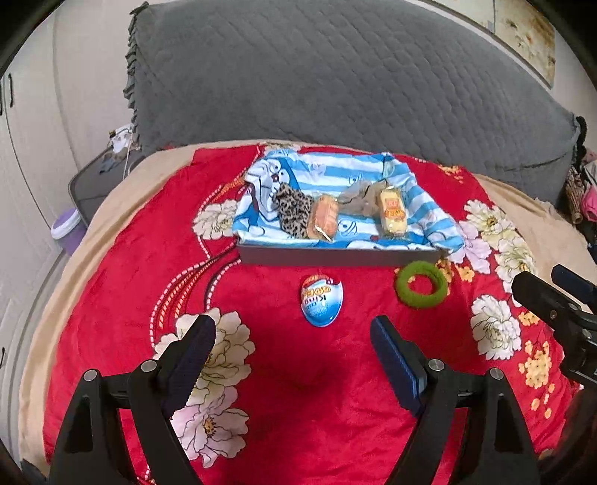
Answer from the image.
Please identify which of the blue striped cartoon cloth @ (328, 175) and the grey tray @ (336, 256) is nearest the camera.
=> the grey tray
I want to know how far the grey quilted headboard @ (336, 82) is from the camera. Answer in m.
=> 0.522 m
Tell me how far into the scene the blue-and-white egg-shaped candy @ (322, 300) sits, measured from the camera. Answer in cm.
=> 25.1 cm
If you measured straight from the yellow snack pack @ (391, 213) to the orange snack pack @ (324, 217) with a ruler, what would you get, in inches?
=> 4.3 in
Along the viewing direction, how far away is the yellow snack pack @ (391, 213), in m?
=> 0.335 m
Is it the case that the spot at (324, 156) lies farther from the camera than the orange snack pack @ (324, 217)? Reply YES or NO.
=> YES
